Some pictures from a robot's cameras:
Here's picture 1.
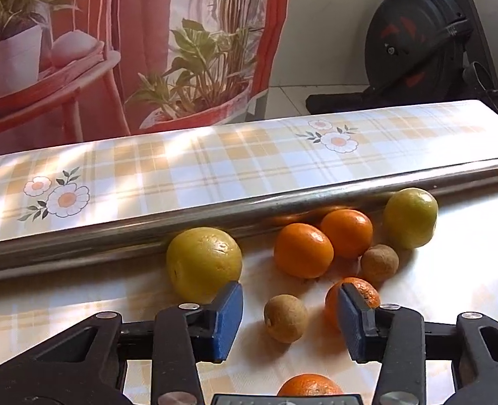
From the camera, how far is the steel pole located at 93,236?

23.6 centimetres.

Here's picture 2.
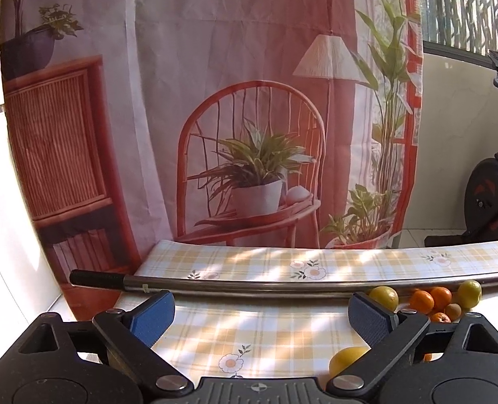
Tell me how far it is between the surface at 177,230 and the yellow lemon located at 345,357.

50.4 centimetres.

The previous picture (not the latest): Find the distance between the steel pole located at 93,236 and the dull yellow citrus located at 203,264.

8.0 centimetres.

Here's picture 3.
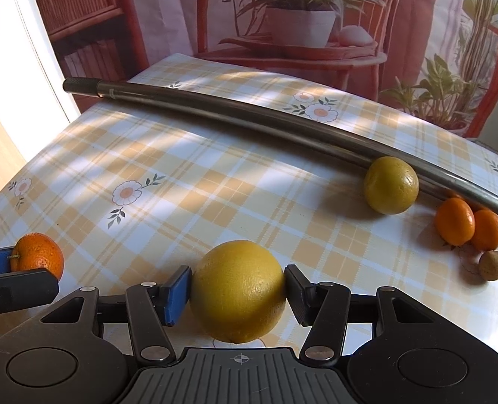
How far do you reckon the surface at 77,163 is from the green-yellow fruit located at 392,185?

32.6 centimetres.

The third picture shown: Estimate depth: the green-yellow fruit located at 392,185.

19.4 centimetres.

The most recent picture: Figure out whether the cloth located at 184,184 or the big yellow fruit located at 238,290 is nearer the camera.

The big yellow fruit.

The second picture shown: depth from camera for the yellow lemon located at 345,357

28.7 centimetres.

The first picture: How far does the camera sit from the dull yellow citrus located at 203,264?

21.8 centimetres.

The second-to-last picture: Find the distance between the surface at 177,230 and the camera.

69.4 centimetres.

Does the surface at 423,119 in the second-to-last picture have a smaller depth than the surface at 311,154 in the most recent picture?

No.

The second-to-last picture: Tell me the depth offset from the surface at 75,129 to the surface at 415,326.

-41.6 centimetres.

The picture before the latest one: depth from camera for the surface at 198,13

52.6 centimetres.

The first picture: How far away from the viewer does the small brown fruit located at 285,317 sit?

21.2 centimetres.

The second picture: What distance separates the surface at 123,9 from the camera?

45.4 centimetres.

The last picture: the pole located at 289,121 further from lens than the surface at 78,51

No.

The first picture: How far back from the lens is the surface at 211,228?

25.3 centimetres.

